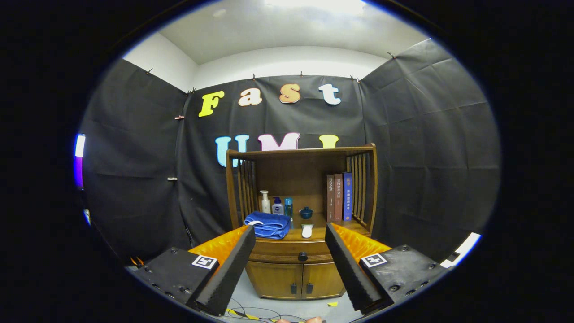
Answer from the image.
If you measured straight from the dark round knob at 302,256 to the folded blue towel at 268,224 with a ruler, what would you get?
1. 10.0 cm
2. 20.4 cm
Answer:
2.
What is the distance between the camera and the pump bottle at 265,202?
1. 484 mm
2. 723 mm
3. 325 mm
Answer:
2.
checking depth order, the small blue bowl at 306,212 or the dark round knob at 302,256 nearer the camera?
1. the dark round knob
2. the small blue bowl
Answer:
1.
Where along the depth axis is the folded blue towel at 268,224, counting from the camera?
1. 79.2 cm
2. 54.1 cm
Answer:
2.
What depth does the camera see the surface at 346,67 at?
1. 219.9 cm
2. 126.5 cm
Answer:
2.
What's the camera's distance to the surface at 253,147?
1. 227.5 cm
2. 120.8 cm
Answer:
2.
